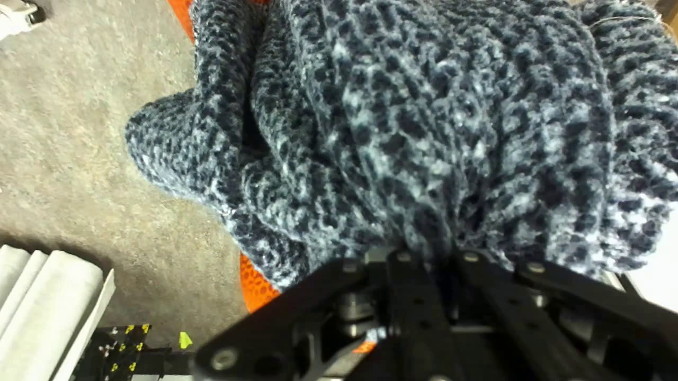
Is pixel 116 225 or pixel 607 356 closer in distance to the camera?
pixel 607 356

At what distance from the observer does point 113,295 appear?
2.263 metres

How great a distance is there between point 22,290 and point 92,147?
2.959ft

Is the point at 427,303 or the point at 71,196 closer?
the point at 427,303

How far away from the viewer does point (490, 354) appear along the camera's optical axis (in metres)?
0.088

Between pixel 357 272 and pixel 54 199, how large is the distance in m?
2.075

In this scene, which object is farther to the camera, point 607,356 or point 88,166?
point 88,166

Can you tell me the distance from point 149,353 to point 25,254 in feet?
3.421

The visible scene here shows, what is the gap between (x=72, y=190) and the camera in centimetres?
170.2

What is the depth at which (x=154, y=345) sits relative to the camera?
2709 mm

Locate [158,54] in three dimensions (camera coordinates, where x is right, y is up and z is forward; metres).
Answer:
(-0.595, 0.449, 1.272)

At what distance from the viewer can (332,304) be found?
0.354 ft

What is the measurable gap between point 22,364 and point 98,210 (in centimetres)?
73.4

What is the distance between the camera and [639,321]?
9.5 centimetres

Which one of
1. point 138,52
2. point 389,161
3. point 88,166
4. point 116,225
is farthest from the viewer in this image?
point 116,225

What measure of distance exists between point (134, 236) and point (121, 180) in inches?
14.83

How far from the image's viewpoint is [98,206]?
176.7 cm

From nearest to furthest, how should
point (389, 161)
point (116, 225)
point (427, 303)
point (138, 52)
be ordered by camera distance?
point (427, 303), point (389, 161), point (138, 52), point (116, 225)

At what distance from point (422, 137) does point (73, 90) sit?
63.38 inches

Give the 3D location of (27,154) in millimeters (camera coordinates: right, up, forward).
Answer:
(-1263, 148, 1574)

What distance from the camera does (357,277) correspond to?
116 millimetres

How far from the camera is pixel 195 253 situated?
2.000 meters

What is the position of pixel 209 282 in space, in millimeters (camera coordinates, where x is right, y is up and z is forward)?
(-731, -511, 2175)
